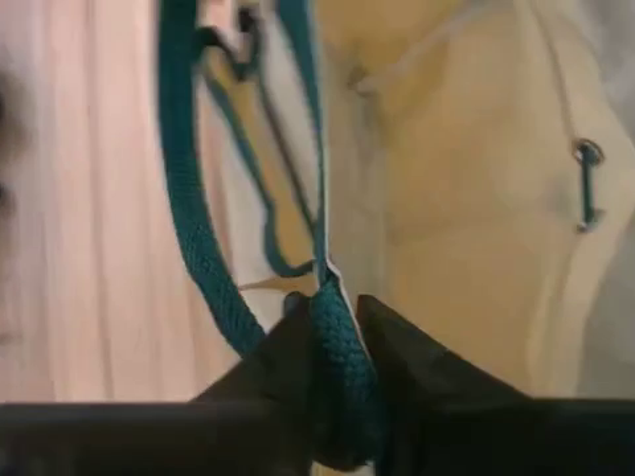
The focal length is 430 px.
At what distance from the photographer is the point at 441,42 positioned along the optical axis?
18.2cm

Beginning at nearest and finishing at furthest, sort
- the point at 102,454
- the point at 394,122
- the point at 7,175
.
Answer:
1. the point at 102,454
2. the point at 7,175
3. the point at 394,122

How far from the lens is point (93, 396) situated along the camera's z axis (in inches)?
7.33

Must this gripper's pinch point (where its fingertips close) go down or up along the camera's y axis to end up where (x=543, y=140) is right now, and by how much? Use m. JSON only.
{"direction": "up", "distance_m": 0.054}

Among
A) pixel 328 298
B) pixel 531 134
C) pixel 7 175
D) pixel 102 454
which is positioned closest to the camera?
pixel 102 454

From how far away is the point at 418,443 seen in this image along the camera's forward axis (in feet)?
0.22

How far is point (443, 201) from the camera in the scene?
0.662 feet

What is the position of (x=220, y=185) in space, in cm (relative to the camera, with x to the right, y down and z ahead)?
(-4.8, -2.6, 20.9)

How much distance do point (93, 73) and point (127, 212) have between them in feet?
0.23

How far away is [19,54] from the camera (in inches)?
7.45

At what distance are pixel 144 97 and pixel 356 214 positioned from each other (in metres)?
0.12

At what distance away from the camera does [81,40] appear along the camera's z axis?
200mm

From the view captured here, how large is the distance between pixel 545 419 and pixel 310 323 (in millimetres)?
52

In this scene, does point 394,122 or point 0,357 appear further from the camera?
point 394,122

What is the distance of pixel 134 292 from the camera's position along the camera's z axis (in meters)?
0.20

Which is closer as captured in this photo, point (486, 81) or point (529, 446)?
point (529, 446)

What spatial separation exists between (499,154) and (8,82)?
0.712 ft

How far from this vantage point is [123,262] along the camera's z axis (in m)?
0.20

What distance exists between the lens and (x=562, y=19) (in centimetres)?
13.8

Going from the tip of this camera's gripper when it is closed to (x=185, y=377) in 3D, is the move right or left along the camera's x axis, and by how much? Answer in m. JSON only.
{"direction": "left", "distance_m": 0.069}

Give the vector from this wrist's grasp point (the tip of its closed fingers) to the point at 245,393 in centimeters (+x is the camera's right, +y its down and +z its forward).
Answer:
(-1.6, 0.3, -5.0)

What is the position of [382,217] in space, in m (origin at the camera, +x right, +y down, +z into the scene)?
(0.035, -0.011, 0.233)

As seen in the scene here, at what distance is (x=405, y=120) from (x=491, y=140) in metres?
0.05

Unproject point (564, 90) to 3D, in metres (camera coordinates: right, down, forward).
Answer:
(0.082, -0.049, 0.145)

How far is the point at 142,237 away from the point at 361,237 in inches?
4.36

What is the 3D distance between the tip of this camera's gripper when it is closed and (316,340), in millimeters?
28

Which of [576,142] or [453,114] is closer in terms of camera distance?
[576,142]
